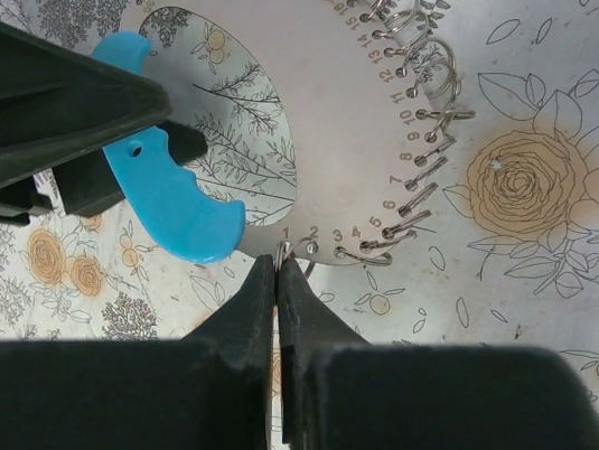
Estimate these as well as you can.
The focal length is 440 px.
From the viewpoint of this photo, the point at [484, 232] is 17.7 cm away.
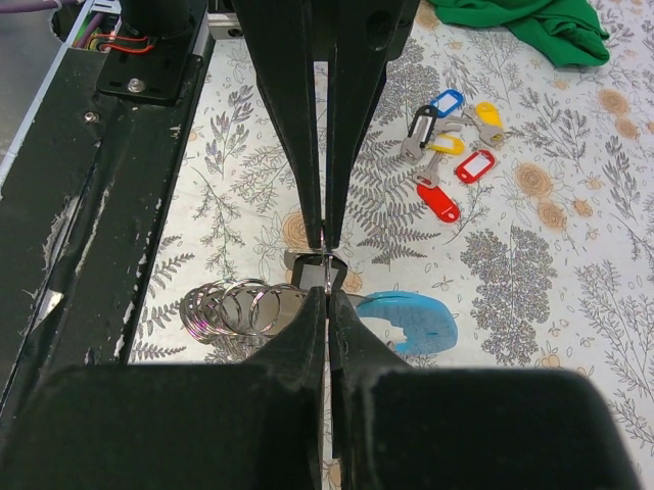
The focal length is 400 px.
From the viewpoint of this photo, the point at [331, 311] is 11.9 cm away.
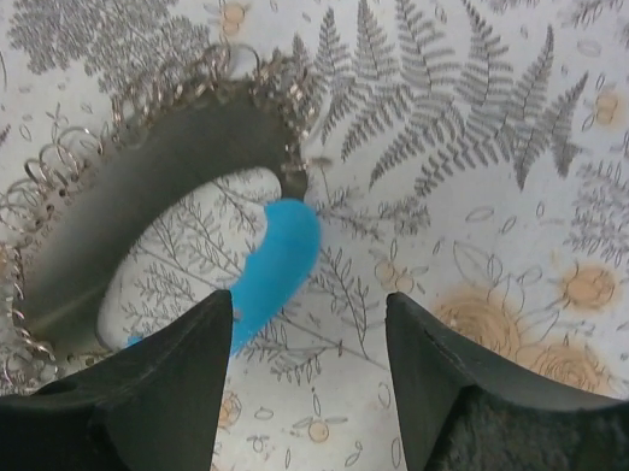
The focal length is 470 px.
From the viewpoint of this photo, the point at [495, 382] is 7.9 cm away.
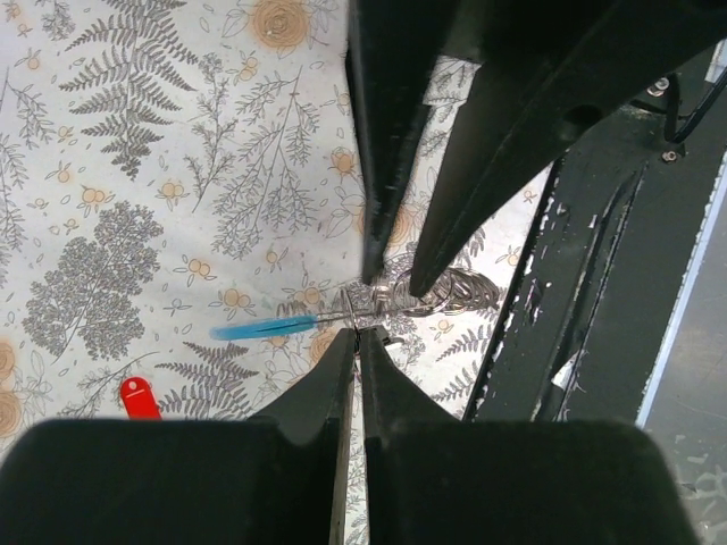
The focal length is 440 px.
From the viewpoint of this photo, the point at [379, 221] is 12.5 cm away.
